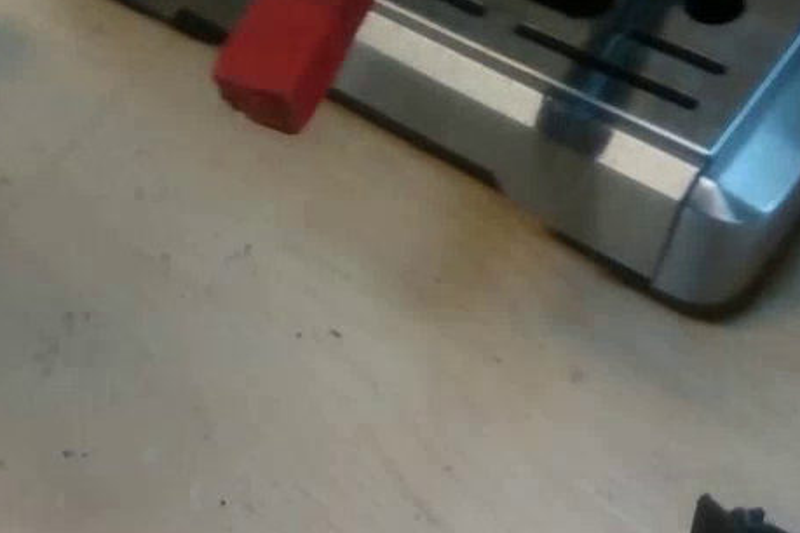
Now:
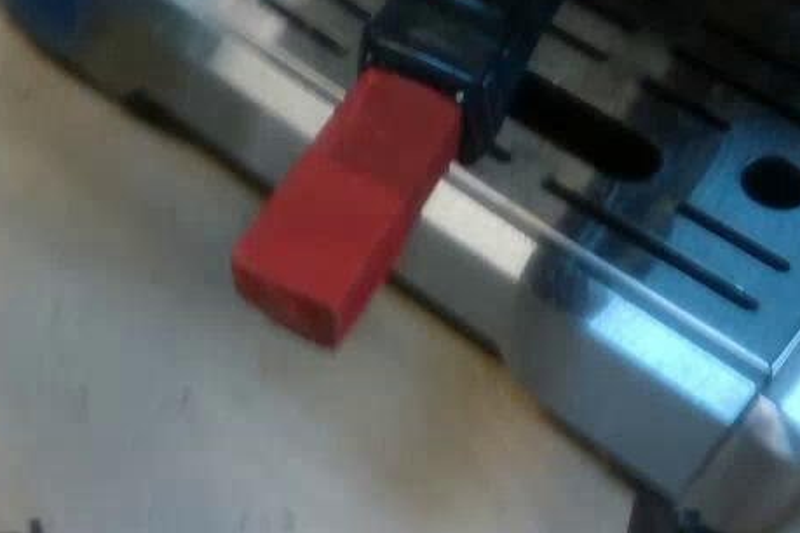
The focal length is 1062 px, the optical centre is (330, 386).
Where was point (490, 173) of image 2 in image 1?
[466, 27]
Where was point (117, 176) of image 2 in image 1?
[177, 85]
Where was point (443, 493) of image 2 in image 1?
[462, 305]
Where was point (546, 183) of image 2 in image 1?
[516, 29]
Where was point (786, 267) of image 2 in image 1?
[724, 70]
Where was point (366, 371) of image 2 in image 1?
[393, 216]
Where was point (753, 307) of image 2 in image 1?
[694, 106]
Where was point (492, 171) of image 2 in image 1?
[467, 25]
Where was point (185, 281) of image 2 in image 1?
[239, 162]
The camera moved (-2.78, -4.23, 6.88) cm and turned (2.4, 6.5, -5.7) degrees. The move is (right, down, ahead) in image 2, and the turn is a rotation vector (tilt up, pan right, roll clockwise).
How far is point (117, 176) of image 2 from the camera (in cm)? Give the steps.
In image 1: (177, 85)
Lens distortion: small
Corrected for the turn = (177, 85) rotated by (-2.4, -6.5, 5.7) degrees = (83, 107)
Parallax in y = 107 − 176 = -69 px
Pixels from centre = 107 − 386 = -279 px
Depth = (focal length × move down − pixels from centre × move ahead) ÷ parallax = (1062 × (-4.23) − (-279) × 6.88) ÷ (-69) = (-4492.26 − (-1919.52)) ÷ (-69) = -2572.74 ÷ (-69) = 37.3 cm
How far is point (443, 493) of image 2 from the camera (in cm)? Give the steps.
In image 1: (462, 305)
Lens distortion: small
Corrected for the turn = (462, 305) rotated by (-2.4, -6.5, 5.7) degrees = (346, 357)
Parallax in y = 357 − 493 = -136 px
Pixels from centre = 357 − 386 = -29 px
Depth = (focal length × move down − pixels from centre × move ahead) ÷ parallax = (1062 × (-4.23) − (-29) × 6.88) ÷ (-136) = (-4492.26 − (-199.52)) ÷ (-136) = -4292.74 ÷ (-136) = 31.6 cm
